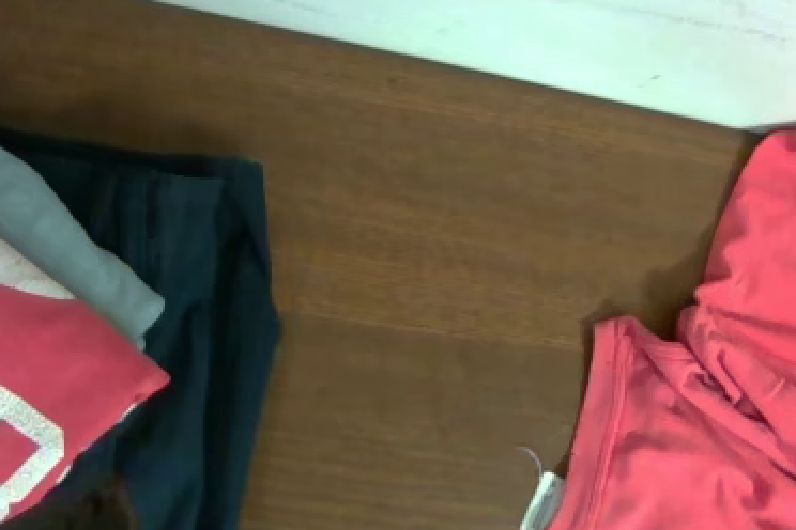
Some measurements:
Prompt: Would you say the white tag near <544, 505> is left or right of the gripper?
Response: Right.

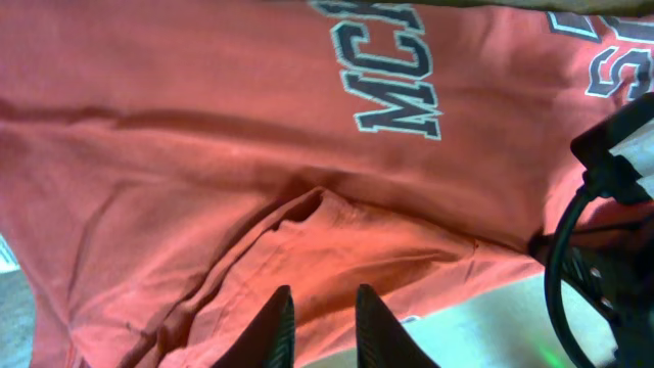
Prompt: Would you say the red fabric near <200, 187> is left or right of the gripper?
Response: Left.

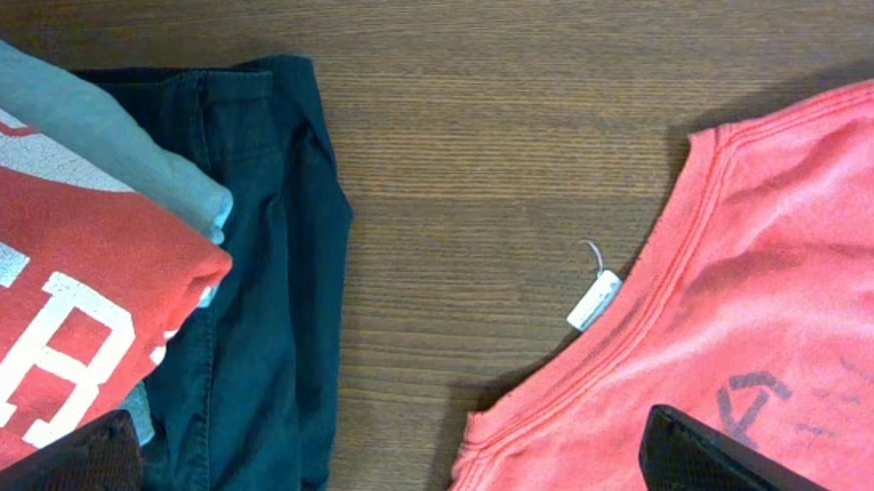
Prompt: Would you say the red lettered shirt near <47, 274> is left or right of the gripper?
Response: Left.

